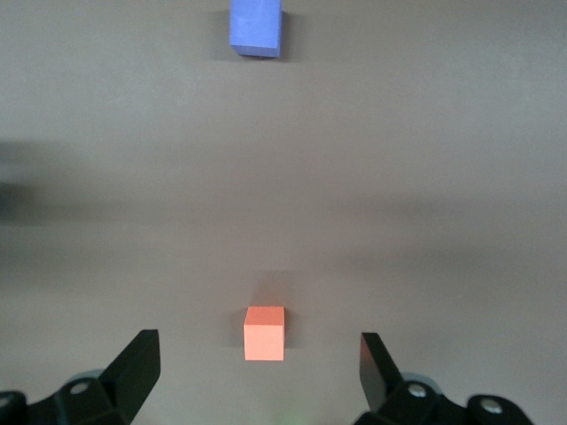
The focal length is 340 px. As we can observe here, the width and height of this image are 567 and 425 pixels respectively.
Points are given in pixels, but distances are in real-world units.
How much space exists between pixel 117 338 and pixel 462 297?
599 mm

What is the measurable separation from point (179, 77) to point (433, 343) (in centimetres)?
59.7

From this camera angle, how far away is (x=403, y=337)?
0.590 metres

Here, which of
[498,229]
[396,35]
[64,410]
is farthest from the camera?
[498,229]

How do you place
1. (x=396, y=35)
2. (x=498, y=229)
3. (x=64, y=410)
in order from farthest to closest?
(x=498, y=229) > (x=396, y=35) > (x=64, y=410)

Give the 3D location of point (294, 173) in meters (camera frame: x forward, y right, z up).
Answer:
(0.523, 0.013, 0.061)

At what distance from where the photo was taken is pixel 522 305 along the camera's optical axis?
57.1cm

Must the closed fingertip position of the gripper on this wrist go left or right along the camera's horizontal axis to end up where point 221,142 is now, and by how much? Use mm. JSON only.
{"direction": "left", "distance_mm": 85}

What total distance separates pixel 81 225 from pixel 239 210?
25.9cm

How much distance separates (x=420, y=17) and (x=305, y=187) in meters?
0.284

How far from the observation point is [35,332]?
598mm

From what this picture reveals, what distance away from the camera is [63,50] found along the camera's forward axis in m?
0.484

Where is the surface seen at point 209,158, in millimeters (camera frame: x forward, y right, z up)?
(519, -115, 85)

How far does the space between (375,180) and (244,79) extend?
244 millimetres

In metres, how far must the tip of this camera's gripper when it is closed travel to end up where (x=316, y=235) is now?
0.388

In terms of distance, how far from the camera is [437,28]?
1.541 ft

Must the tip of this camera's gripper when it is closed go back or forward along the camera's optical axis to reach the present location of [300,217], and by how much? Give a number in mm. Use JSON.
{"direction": "forward", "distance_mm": 376}

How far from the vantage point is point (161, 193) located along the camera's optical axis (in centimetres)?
53.4

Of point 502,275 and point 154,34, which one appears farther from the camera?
point 502,275

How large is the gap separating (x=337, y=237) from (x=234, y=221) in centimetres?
16.5

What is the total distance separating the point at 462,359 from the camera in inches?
23.59

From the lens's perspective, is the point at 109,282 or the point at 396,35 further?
the point at 109,282

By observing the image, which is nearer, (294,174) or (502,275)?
(294,174)

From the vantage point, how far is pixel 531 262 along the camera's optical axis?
55.2cm

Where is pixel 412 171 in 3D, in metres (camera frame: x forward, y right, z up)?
(0.519, 0.192, 0.065)

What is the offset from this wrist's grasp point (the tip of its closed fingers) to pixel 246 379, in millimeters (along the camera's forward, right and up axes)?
(453, -60, -240)

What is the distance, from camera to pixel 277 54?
462 millimetres
